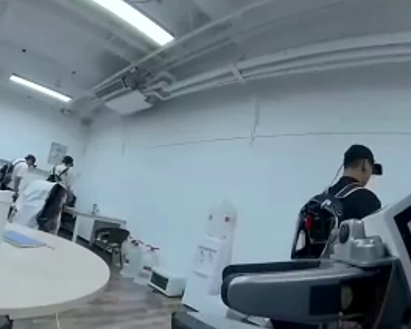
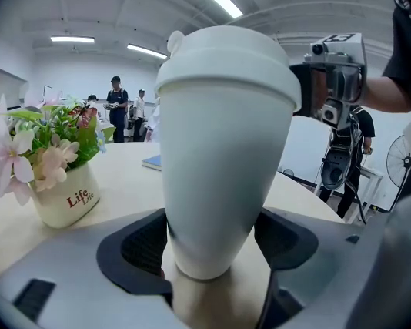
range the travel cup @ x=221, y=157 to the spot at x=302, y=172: 2.86 meters
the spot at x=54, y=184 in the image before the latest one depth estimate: 1.38 meters
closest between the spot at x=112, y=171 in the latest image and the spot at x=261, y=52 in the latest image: The spot at x=261, y=52 in the latest image
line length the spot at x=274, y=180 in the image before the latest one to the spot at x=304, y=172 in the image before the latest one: 0.35 meters
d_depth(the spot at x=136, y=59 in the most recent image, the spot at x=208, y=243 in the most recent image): 2.98 meters
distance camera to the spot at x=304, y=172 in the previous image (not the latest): 2.91 meters
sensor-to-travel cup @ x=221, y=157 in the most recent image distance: 0.04 meters
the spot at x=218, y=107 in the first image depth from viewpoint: 3.83 meters
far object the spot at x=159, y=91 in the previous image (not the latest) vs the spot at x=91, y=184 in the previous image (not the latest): The spot at x=91, y=184 in the previous image (not the latest)
